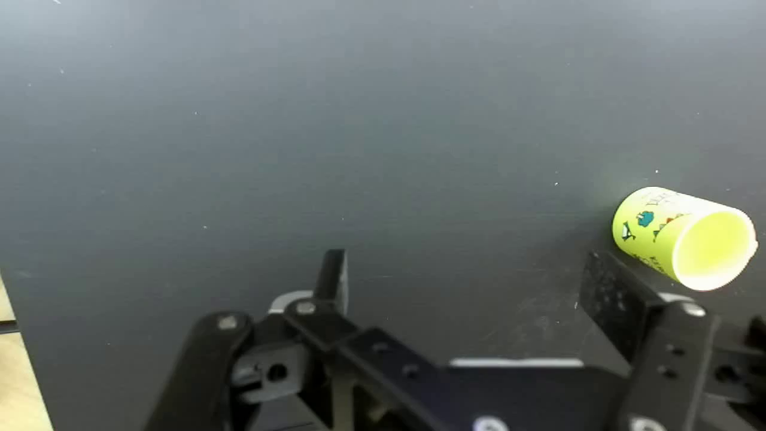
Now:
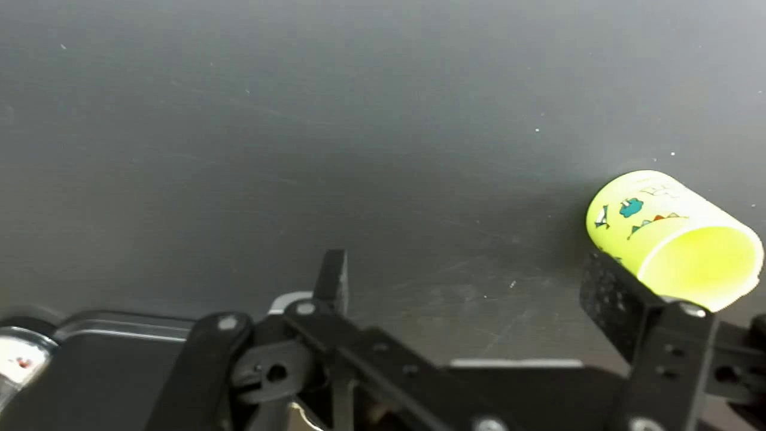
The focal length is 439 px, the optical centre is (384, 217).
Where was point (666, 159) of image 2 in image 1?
[654, 176]
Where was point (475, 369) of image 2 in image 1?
on the gripper
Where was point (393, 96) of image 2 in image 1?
[448, 191]
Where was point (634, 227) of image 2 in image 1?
[655, 232]
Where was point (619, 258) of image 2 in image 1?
[652, 258]
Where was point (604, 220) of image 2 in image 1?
[629, 233]
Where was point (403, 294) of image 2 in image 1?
[492, 341]
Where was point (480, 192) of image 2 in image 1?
[529, 240]
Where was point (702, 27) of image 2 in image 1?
[643, 84]
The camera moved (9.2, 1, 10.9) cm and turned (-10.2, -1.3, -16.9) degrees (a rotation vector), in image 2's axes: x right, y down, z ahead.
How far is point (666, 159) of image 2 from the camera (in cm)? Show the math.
Match in image 1: (654, 176)
Lens distortion: small
Without the rotation = (654, 176) rotated by (10.2, 1.3, 16.9) degrees = (684, 181)
Disparity in y = 181 - 159 = 22 px
Pixels from centre = 181 - 217 = -36 px
Depth = (focal length * move down - pixels from centre * move ahead) / disparity = (439 * 1 - (-36) * 10.9) / 22 = (439 - (-392.4)) / 22 = 831.4 / 22 = 37.8 cm
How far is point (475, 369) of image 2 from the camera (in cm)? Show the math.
Match in image 1: it moves with the camera, so can't triangulate
Estimated depth: about 9.4 cm
